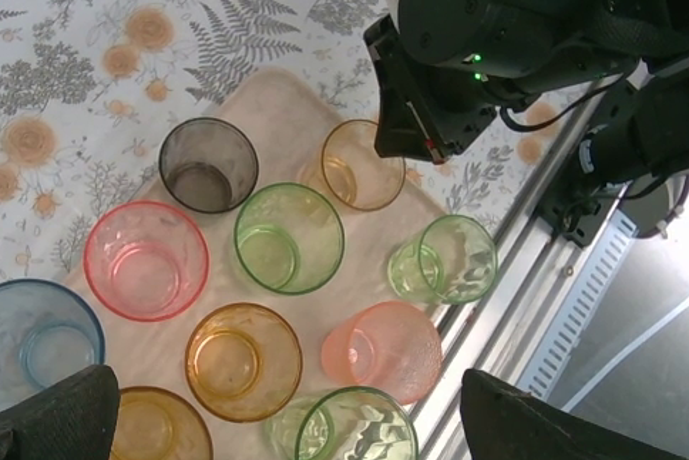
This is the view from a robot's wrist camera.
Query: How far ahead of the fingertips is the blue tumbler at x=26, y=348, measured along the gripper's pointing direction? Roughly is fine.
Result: approximately 13 cm
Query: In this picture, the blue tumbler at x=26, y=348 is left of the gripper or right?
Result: left
